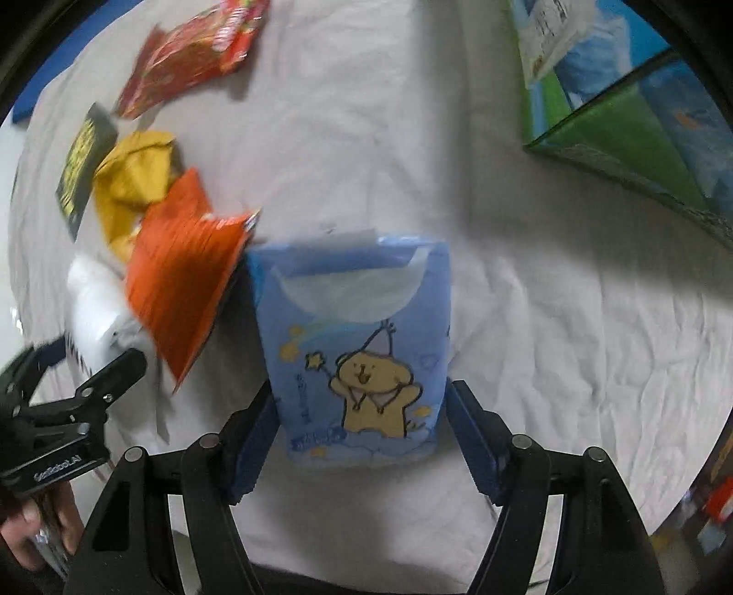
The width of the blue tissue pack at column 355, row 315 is 0.06 m.
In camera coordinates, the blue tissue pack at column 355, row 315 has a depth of 0.09 m.
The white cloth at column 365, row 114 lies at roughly 0.10 m from the camera.
